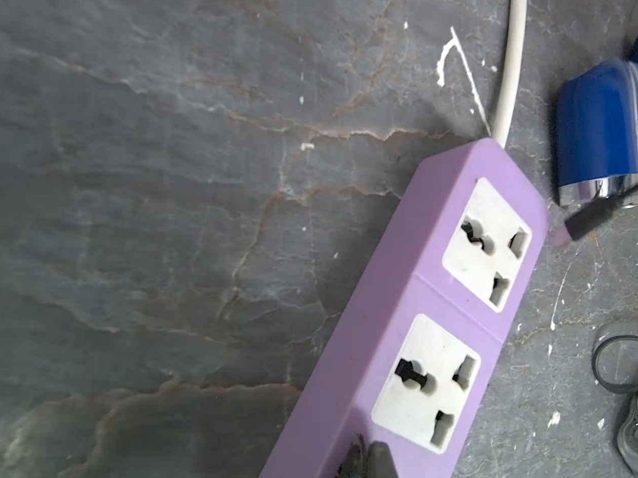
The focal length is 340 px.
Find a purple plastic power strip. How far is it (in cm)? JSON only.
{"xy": [407, 284], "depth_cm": 10.2}
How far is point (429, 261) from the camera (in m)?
0.105
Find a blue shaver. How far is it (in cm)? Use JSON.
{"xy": [608, 152], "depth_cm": 16.3}
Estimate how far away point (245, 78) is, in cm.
10.8
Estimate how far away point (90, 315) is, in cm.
9.1
